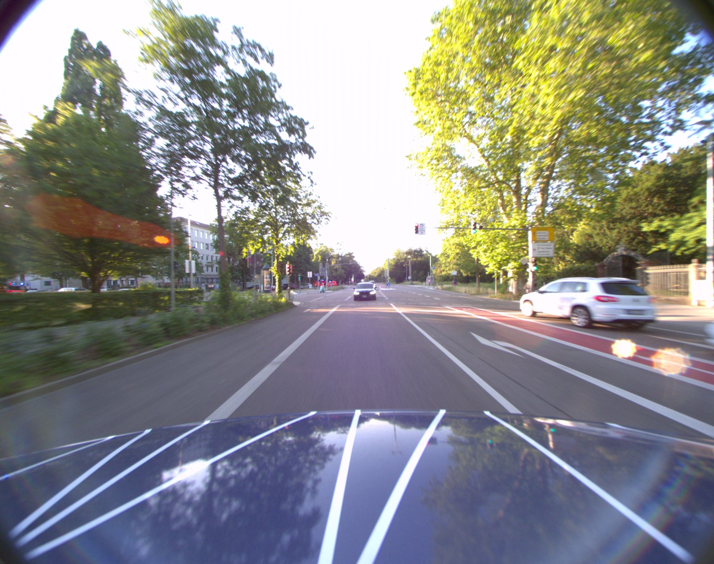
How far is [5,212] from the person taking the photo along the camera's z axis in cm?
829

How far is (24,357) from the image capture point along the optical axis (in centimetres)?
494

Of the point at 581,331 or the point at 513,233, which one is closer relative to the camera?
the point at 581,331

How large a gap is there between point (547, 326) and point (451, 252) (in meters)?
21.1

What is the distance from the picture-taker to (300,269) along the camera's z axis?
5921 centimetres

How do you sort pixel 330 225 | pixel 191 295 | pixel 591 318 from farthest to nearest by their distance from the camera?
pixel 191 295, pixel 330 225, pixel 591 318

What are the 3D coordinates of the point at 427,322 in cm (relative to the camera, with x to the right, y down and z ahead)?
(268, 147, 971)

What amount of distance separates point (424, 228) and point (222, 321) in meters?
14.7

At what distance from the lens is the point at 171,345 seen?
6867 mm

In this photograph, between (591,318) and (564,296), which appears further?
(564,296)

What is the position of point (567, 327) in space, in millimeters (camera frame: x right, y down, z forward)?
(7462, 1523, 8945)

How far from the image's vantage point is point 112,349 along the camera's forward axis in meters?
5.30

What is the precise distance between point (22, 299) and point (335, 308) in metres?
12.7

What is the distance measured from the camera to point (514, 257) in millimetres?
21786

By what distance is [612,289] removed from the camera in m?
7.62

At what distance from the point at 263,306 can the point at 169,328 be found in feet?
20.8

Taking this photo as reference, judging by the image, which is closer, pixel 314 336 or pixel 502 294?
pixel 314 336

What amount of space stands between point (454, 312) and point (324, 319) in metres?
6.64

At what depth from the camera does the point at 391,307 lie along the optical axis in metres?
15.4

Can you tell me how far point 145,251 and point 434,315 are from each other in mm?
16069

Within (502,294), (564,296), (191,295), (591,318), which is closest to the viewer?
(591,318)

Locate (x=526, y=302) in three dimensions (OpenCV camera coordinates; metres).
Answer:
(7.29, 0.77, 10.88)

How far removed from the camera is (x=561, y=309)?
8.92 metres
